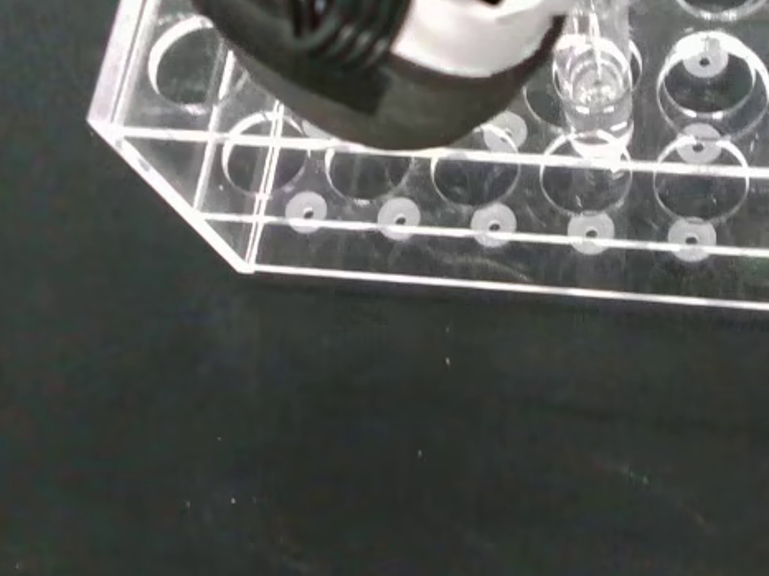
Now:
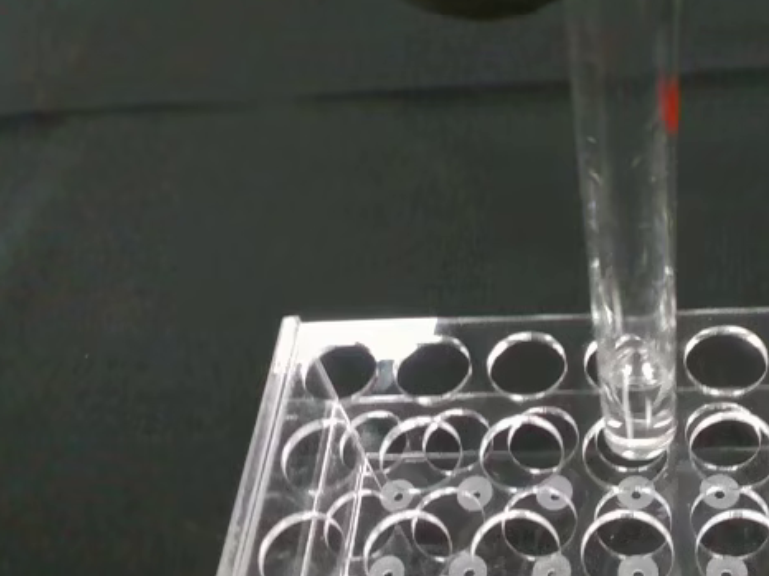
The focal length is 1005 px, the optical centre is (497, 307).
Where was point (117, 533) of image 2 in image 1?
[23, 74]
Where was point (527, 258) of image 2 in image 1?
out of view
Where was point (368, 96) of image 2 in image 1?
out of view
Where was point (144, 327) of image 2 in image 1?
out of view
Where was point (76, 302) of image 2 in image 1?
out of view
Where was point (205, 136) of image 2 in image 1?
out of view
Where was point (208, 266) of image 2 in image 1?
out of view
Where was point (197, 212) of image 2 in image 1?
out of view
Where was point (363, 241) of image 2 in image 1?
out of view
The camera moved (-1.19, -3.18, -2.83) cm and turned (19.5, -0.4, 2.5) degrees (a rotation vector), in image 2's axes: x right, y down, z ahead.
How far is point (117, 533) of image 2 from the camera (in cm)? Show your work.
In image 1: (23, 74)
Lens distortion: small
With the camera's turn undone = (23, 74) rotated by (-19.5, 0.4, -2.5) degrees = (37, 441)
Parallax in y = 441 - 533 = -92 px
Pixels from centre = 441 - 307 = 134 px
Depth = (focal length * move down - pixels from centre * move ahead) / parallax = (1005 * (-3.18) - 134 * (-2.83)) / (-92) = (-3195.9 - (-379.22)) / (-92) = -2816.68 / (-92) = 30.6 cm
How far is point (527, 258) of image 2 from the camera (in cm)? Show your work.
In image 1: out of view, so can't triangulate
Depth ≈ 36.4 cm
